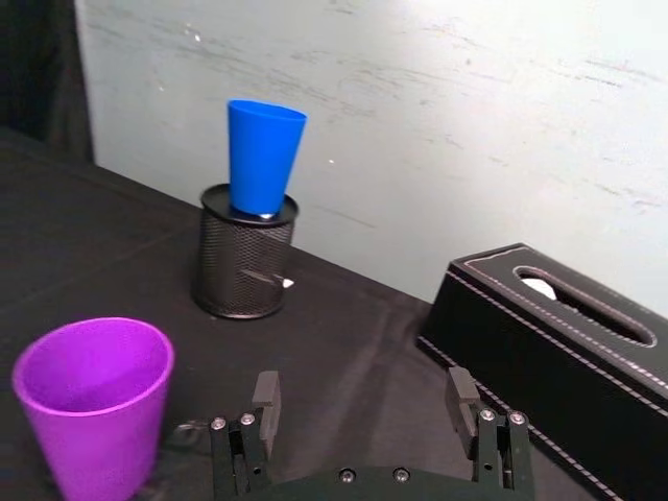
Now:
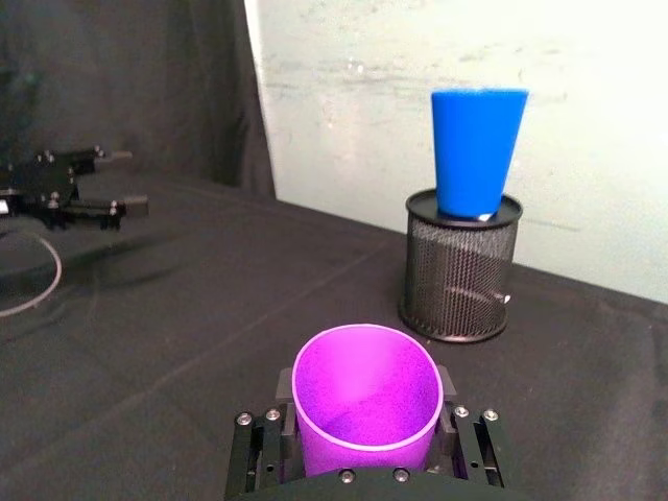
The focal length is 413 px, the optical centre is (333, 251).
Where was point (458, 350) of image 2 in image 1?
[238, 325]
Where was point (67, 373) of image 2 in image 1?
out of view
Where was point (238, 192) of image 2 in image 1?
[41, 146]
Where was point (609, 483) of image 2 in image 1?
[321, 425]
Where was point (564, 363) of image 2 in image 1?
[318, 338]
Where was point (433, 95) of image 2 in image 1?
[232, 105]
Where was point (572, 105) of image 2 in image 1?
[376, 122]
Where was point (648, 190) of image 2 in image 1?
[420, 201]
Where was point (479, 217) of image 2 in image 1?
[261, 216]
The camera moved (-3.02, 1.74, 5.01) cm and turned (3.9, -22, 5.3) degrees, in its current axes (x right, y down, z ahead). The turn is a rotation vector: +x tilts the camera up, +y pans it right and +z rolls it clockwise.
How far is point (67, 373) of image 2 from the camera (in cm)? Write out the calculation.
Match in image 1: out of view, so can't triangulate
Depth ≈ 29.5 cm
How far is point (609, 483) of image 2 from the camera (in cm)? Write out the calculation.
Match in image 1: (321, 425)
Lens distortion: small
Corrected for the turn = (321, 425) rotated by (-3.9, 22, -5.3) degrees = (508, 467)
Parallax in x = 508 - 609 = -101 px
Pixels from centre = 508 - 333 = 175 px
Depth = (focal length * move right - pixels from centre * move ahead) / parallax = (413 * (-3.02) - 175 * 5.01) / (-101) = (-1247.26 - 876.75) / (-101) = -2124.01 / (-101) = 21.0 cm
